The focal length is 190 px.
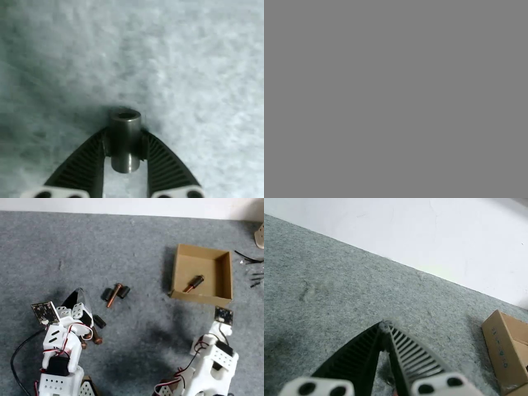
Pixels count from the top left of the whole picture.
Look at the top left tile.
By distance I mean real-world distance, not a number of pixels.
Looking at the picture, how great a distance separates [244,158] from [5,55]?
0.540 ft

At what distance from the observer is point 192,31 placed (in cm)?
10.5

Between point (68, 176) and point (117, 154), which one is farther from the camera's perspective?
point (117, 154)

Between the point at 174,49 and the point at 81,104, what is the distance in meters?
0.07

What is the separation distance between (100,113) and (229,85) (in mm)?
83

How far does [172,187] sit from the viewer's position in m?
0.08

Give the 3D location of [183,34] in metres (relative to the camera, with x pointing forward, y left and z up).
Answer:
(0.105, -0.027, 0.036)

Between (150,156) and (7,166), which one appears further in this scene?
(7,166)

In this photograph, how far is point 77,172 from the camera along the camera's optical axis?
0.09m

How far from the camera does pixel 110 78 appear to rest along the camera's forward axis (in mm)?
111

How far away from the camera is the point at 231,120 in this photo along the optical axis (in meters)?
0.12

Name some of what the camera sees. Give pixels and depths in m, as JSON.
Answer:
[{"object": "sleeve", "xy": [124, 121], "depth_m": 0.106}]

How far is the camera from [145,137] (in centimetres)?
11.5

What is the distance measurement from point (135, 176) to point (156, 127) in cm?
4.0

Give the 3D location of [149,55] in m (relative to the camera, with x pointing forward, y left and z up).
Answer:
(0.108, -0.007, 0.025)

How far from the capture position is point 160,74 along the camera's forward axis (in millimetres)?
112

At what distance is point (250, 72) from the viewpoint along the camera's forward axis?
0.11 meters

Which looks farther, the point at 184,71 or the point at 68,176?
the point at 184,71
